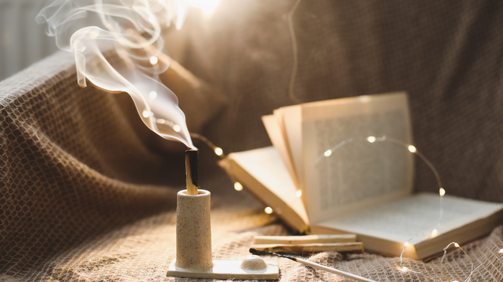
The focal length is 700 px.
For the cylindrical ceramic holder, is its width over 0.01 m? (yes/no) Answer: Yes
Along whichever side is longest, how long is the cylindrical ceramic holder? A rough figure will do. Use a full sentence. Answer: The object referred to as the cylindrical ceramic holder is roughly 0.07 m long.
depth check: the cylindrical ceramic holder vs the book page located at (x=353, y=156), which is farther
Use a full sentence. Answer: Seen from the camera, of the cylindrical ceramic holder and the book page located at (x=353, y=156) the further one is the book page.
